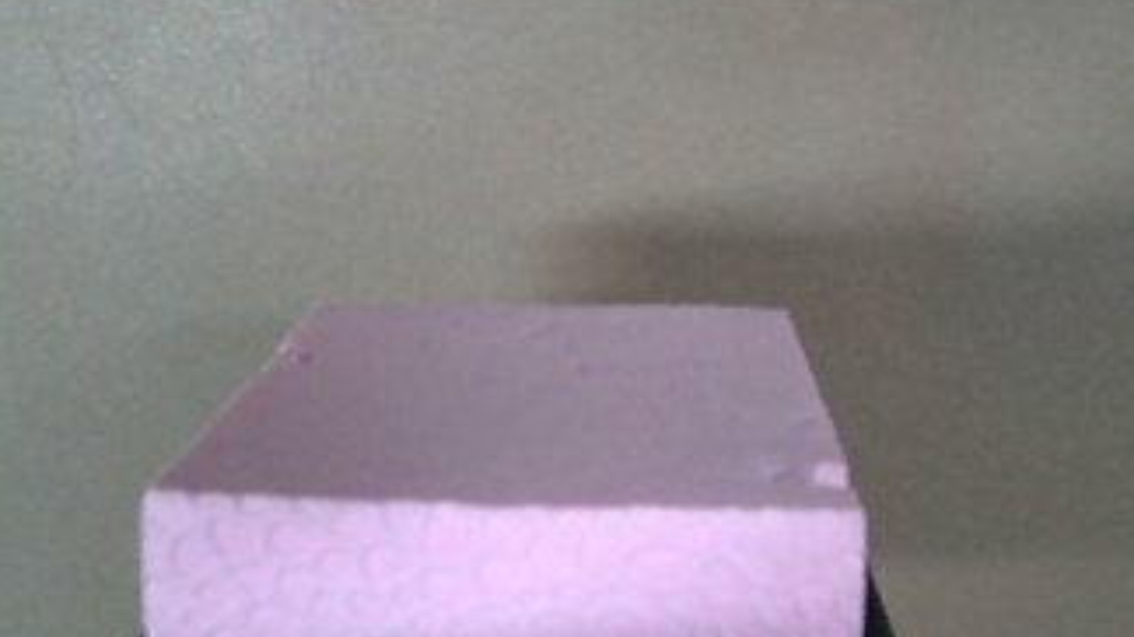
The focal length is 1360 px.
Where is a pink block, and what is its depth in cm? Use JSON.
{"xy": [505, 575], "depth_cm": 11.5}
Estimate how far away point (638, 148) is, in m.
0.224
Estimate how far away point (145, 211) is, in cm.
23.2
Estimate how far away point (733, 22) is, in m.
0.220
